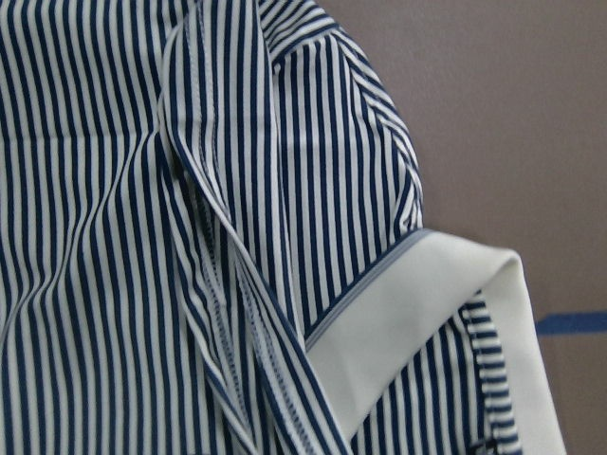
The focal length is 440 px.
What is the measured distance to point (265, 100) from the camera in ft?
0.672

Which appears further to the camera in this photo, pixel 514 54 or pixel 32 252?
pixel 514 54

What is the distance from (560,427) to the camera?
196mm

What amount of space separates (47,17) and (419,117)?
0.606 feet

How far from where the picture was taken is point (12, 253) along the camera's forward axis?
7.85 inches

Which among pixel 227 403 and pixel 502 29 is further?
pixel 502 29

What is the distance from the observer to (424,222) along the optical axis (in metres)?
0.209

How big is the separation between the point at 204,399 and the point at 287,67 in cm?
15.7

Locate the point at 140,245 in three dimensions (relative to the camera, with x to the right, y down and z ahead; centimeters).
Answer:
(-7.4, 0.9, 19.9)

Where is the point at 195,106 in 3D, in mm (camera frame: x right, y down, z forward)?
(-50, -55, 202)

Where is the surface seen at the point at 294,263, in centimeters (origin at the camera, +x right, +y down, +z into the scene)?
(-0.5, 1.7, 20.0)

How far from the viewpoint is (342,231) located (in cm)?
20.3

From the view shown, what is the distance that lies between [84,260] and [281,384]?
104 mm

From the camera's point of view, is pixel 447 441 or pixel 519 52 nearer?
pixel 447 441

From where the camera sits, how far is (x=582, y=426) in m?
0.196

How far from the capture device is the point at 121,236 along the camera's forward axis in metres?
0.199

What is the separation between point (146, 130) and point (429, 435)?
7.44 inches

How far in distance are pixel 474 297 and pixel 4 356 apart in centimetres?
20.9

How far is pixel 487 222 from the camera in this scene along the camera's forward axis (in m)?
0.209

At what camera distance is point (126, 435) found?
0.615ft

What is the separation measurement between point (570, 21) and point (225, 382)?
249 mm
